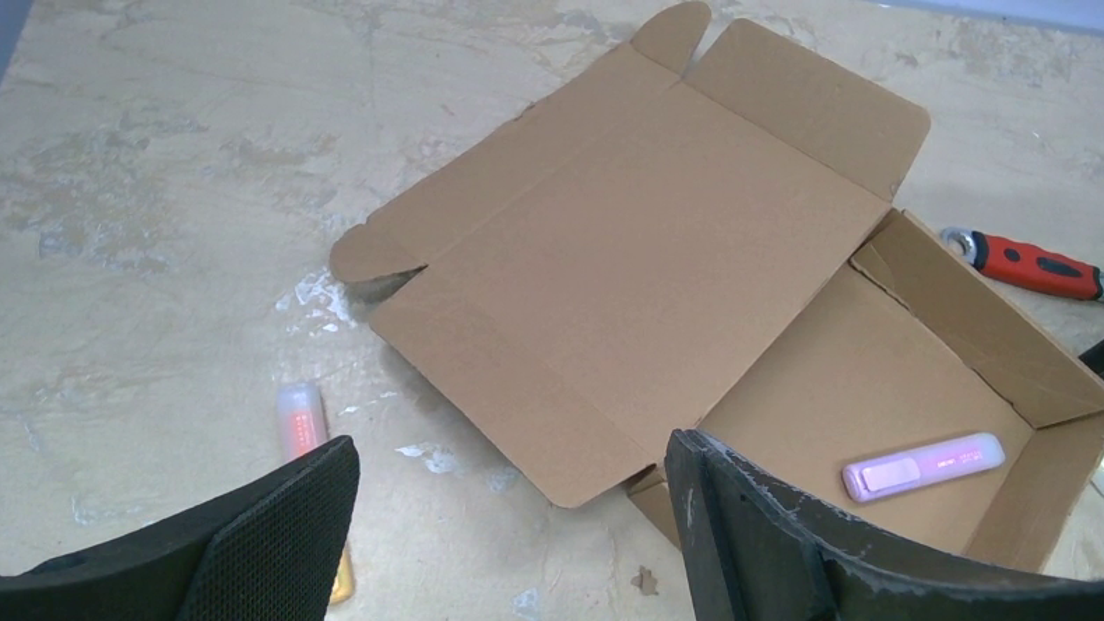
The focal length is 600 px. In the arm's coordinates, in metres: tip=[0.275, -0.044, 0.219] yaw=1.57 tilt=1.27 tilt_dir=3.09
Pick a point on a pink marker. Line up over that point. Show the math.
Pink marker: pixel (900, 472)
Spot straight below the gripper: (477, 534)
Offset right in the picture ≈ 0.261 m
Offset up in the picture ≈ 0.040 m
Picture right, in the arm's axes = (cos(yaw), sin(yaw)) = (cos(1.57), sin(1.57)) = (0.001, 1.000)
Picture up, in the arm's axes = (-sin(yaw), cos(yaw)) = (-1.000, 0.001)
Move = offset right × picture right + offset up × picture up = 0.261 × (0.001, 1.000) + 0.040 × (-1.000, 0.001) = (-0.040, 0.261) m
New position = tip + move = (0.275, -0.044) + (-0.040, 0.261) = (0.235, 0.217) m
Length of the move = √((-0.040)² + 0.261²) = 0.264 m
Lined up to begin with (within 0.02 m)? 0.264 ≥ 0.02, so no
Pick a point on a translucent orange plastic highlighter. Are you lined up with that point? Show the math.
Translucent orange plastic highlighter: pixel (299, 399)
Spot straight below the gripper: (477, 534)
Offset right in the picture ≈ -0.103 m
Offset up in the picture ≈ 0.068 m
Picture right, in the arm's axes = (cos(yaw), sin(yaw)) = (cos(1.57), sin(1.57)) = (0.001, 1.000)
Picture up, in the arm's axes = (-sin(yaw), cos(yaw)) = (-1.000, 0.001)
Move = offset right × picture right + offset up × picture up = -0.103 × (0.001, 1.000) + 0.068 × (-1.000, 0.001) = (-0.068, -0.103) m
New position = tip + move = (0.275, -0.044) + (-0.068, -0.103) = (0.207, -0.147) m
Length of the move = √((-0.068)² + (-0.103)²) = 0.123 m
Lined up (within 0.02 m)? 0.123 ≥ 0.02, so no
